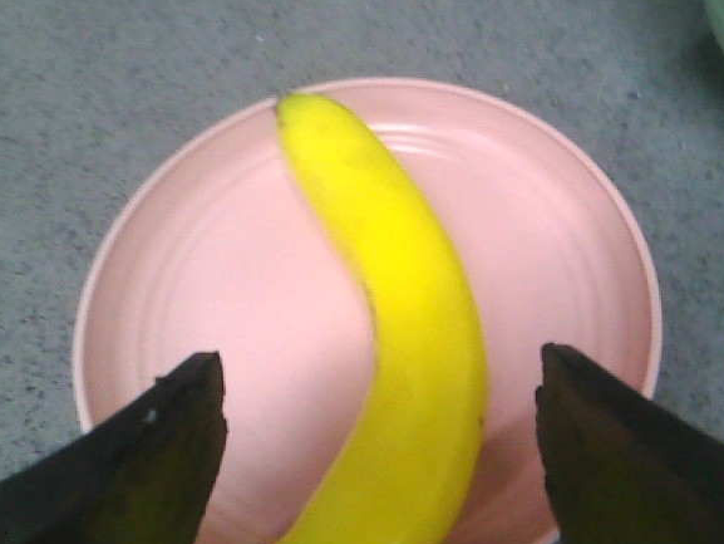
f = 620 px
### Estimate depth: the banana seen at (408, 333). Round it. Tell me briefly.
Roughly 18 centimeters from the viewpoint.

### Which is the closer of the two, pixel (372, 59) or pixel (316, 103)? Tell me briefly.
I'd say pixel (316, 103).

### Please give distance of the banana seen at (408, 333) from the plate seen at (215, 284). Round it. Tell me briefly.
roughly 10 centimeters

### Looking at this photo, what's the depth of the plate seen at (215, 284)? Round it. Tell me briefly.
About 25 centimeters.

